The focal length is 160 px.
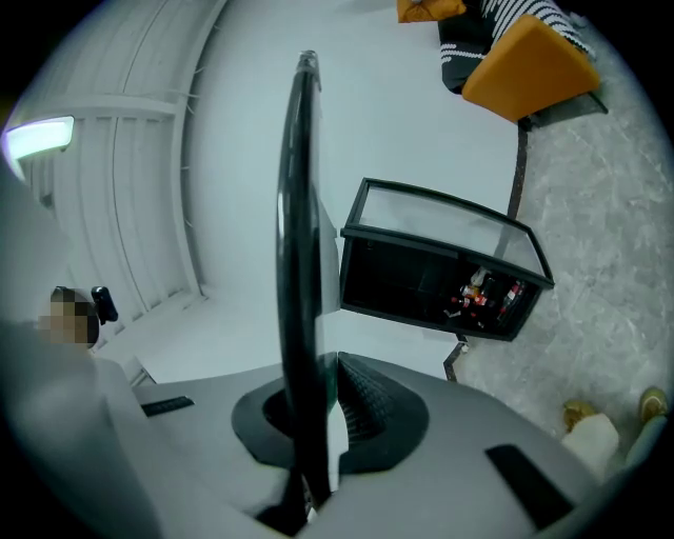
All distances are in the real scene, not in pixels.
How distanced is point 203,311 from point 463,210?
7.560 ft

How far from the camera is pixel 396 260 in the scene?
34.77 inches

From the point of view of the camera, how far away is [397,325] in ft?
3.70

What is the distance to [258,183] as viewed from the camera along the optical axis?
3.187ft

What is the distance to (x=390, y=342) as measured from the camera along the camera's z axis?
1158mm

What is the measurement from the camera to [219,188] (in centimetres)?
106.6

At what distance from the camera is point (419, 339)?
3.601ft

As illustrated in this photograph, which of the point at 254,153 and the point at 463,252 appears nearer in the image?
the point at 463,252

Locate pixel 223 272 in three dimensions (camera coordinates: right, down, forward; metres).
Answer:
(-1.120, 0.014, 1.380)

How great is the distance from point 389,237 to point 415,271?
0.46 meters

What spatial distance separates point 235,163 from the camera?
3.123ft

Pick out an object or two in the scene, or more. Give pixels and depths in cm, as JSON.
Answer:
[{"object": "shelf", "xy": [405, 276], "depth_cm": 90.3}]

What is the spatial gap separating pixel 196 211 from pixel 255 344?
55.42 inches

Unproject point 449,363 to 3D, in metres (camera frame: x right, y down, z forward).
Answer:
(0.962, 0.800, 1.085)

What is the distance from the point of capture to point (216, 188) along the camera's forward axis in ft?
3.52

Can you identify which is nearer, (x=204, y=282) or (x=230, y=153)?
(x=230, y=153)

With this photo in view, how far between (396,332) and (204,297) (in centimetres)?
208.6

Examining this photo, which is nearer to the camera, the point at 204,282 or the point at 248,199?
the point at 248,199
